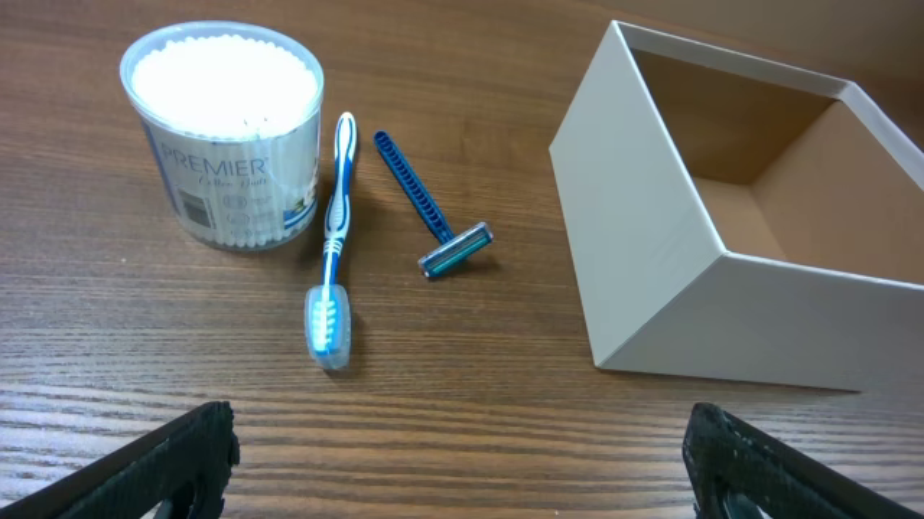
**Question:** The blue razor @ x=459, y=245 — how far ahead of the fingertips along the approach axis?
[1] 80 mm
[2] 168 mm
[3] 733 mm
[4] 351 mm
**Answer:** 2

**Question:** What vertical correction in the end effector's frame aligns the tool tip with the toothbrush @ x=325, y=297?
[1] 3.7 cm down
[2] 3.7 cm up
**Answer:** 1

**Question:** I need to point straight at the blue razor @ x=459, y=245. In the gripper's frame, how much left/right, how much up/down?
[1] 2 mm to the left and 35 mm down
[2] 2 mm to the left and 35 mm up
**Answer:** 1

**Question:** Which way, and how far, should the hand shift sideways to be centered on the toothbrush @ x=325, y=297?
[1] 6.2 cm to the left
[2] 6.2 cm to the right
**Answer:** 1

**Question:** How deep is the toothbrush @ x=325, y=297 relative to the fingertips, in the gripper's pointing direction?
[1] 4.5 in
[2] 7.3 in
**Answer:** 1

